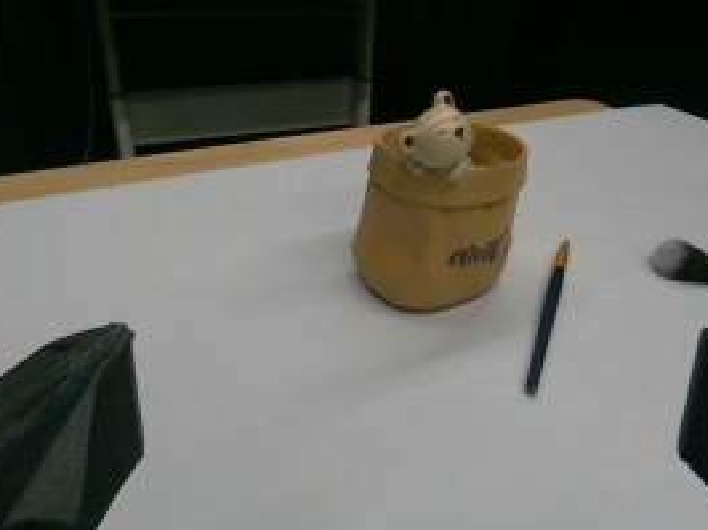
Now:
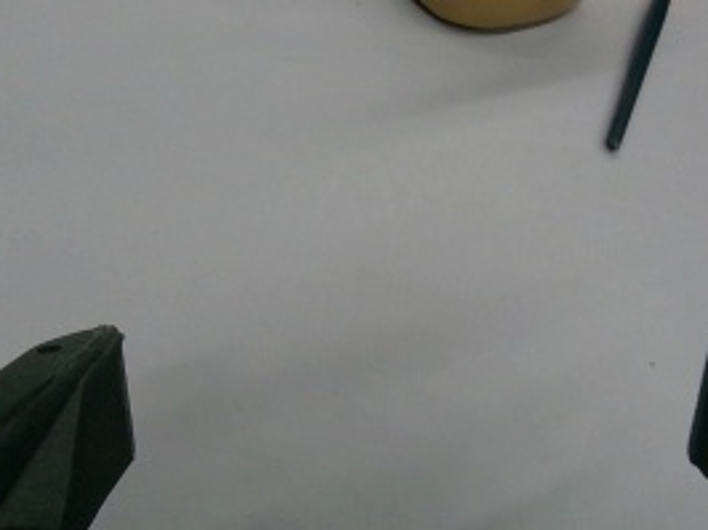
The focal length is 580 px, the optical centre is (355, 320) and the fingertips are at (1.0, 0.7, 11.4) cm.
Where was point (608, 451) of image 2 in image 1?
out of view
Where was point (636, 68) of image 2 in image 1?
[543, 327]
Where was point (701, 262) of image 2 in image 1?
[611, 479]
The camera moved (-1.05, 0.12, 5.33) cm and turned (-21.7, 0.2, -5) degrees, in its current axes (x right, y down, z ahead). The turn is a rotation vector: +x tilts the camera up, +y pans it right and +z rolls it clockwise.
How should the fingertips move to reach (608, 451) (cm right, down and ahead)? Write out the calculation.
In image 1: out of view, so can't triangulate
Estimated depth ≈ 13.8 cm
Right of the camera = (x - centre x) × depth / focal length = (608 - 355) × 13.8 / 580 = 6.0 cm
Down from the camera = (y - centre y) × depth / focal length = (451 - 320) × 13.8 / 580 = 3.1 cm
From the fingertips = (right, down, depth) - fingertips = (6.0, 3.1, 13.8) - (1.0, 0.7, 11.4) = (5.0, 2.4, 2.4) cm
Is that point where the fingertips would close? no
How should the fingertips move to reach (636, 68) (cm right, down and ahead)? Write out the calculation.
In image 1: (543, 327)
Lens distortion: small
With the camera's turn undone = (543, 327) rotated by (21.7, -0.2, 5) degrees = (562, 116)
Shift in x = 562 - 636 = -74 px
Pixels from centre = 562 - 355 = 207 px
Depth = (focal length × move right - pixels from centre × move ahead) / shift = (580 × (-1.05) - 207 × 5.33) / (-74) = (-609 - 1103.31) / (-74) = -1712.31 / (-74) = 23.1 cm
Right of the camera ≈ 11.3 cm
Down from the camera ≈ -10.2 cm
From the fingertips = (right, down, depth) - fingertips = (11.3, -10.2, 23.1) - (1.0, 0.7, 11.4) = (10.3, -10.9, 11.7) cm
Is that point where the fingertips would close? no
